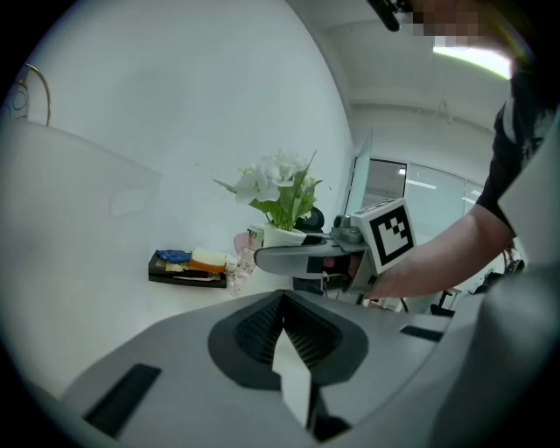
**Estimate depth: pixel (187, 148).
(A) 32.4 cm
(B) 17.0 cm
(C) 61.9 cm**
A

**Looking at this photo, what's the depth of pixel (311, 115)?
(A) 78.8 cm
(B) 153.6 cm**
A

**Give the depth of pixel (270, 305) relative to the camera.
(A) 15.4 cm
(B) 8.4 cm**
B

